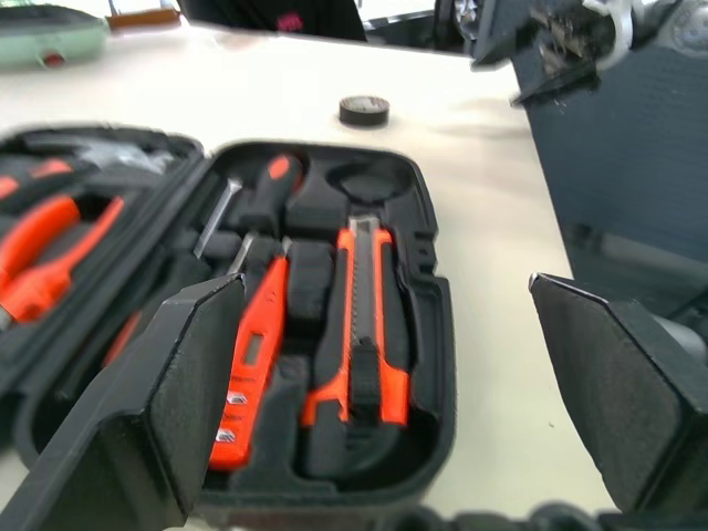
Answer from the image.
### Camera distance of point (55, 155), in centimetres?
29.3 centimetres

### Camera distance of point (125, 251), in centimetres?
21.0 centimetres

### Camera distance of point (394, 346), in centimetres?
17.8 centimetres

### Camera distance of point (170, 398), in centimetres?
6.4 centimetres

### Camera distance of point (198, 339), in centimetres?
7.4 centimetres

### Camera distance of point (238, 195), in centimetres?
27.3 centimetres

